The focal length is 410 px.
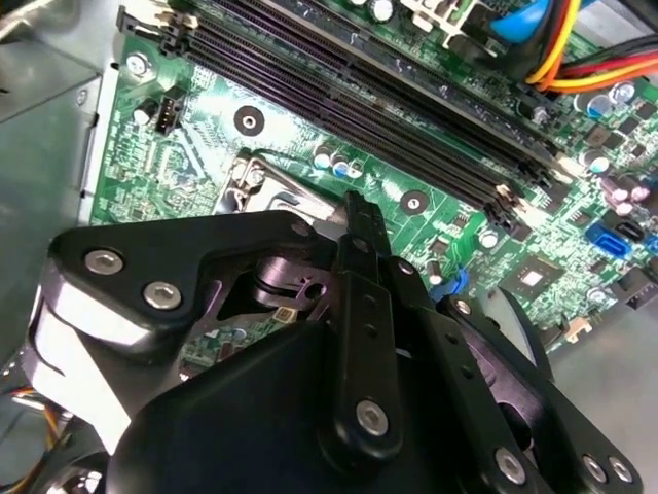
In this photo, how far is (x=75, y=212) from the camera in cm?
19.1

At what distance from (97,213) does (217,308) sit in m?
0.120

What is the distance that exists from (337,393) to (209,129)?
0.416 ft

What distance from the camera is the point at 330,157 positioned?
16.5 cm

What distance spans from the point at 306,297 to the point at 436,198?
82 mm

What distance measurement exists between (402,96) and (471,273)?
9.3 cm

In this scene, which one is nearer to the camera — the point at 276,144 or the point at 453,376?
the point at 453,376

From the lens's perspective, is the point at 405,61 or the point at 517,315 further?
the point at 517,315

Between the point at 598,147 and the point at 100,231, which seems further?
the point at 598,147

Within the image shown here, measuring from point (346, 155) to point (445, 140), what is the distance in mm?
39

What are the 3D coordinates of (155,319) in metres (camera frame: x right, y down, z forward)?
(-0.028, 0.012, 0.066)

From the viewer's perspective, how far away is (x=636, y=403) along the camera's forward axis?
0.646 feet

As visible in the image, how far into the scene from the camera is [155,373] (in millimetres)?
69

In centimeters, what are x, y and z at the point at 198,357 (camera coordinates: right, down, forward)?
(-7.7, 6.7, 24.1)

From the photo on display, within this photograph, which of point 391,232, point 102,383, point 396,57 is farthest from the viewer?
point 391,232

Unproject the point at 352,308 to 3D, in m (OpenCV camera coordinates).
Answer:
(0.005, 0.014, 0.088)

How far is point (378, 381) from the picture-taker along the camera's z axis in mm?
71

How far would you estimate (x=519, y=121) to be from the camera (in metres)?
0.148

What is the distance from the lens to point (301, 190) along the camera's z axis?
17.0 cm

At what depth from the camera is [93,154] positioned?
0.176 meters

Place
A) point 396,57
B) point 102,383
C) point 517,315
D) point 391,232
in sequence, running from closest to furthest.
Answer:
point 102,383, point 396,57, point 517,315, point 391,232

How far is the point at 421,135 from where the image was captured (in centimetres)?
15.3

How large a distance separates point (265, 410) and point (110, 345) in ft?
0.094
